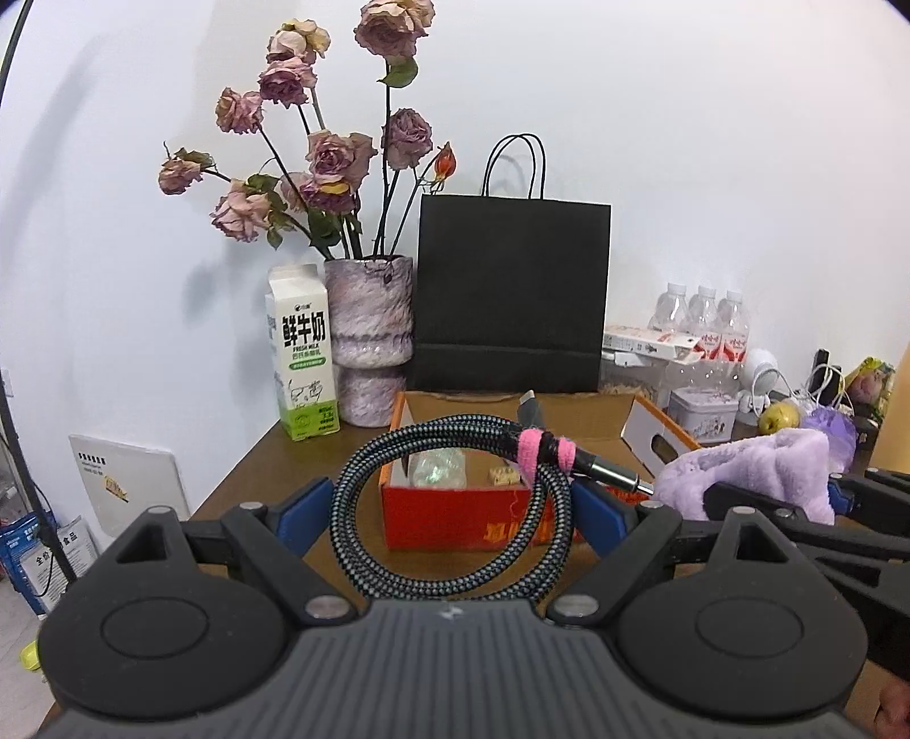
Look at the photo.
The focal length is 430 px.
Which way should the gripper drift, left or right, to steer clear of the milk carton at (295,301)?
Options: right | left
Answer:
right
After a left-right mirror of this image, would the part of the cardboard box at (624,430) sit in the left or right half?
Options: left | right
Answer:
left
